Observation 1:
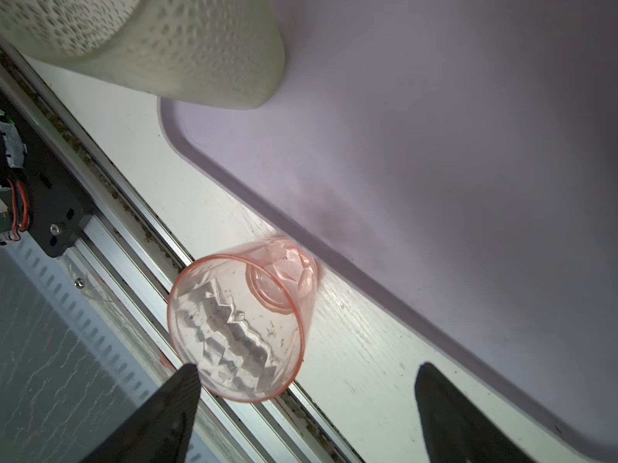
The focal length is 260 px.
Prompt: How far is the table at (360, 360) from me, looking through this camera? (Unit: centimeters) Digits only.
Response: 20.0

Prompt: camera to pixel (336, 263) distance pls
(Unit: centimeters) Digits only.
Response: 18.1

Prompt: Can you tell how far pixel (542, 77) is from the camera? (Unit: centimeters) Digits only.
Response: 13.8

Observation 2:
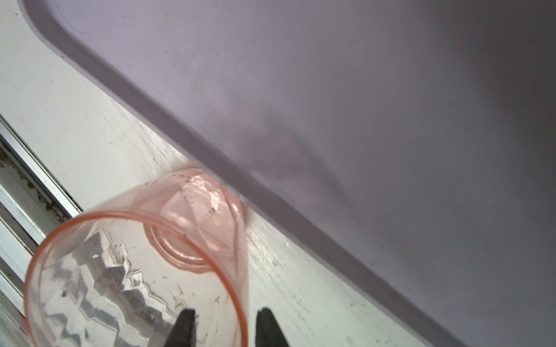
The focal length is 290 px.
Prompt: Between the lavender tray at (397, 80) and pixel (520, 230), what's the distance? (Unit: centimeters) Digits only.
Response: 8.7

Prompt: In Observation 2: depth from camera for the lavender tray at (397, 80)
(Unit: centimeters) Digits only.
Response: 13.9

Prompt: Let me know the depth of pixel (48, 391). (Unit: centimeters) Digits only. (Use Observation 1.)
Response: 29.0

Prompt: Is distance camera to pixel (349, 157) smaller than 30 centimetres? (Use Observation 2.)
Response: yes

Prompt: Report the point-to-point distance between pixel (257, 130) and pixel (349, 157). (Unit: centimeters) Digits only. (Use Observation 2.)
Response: 4.5

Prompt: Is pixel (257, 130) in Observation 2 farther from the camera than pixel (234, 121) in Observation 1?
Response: no

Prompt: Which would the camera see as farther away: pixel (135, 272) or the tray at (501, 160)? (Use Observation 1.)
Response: pixel (135, 272)

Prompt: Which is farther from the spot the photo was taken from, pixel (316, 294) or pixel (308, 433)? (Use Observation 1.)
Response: pixel (308, 433)

